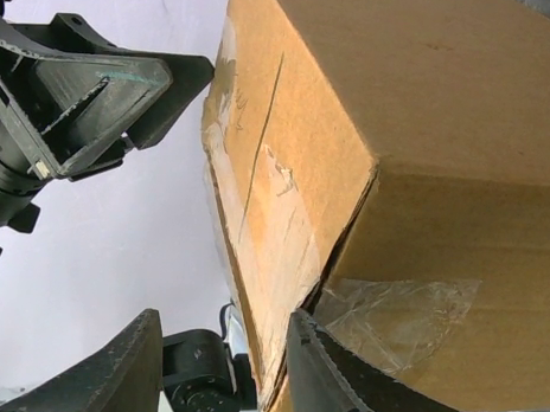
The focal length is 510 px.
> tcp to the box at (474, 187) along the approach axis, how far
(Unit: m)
I'd say 0.007 m.
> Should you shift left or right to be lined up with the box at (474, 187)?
Right for the box at (474, 187).
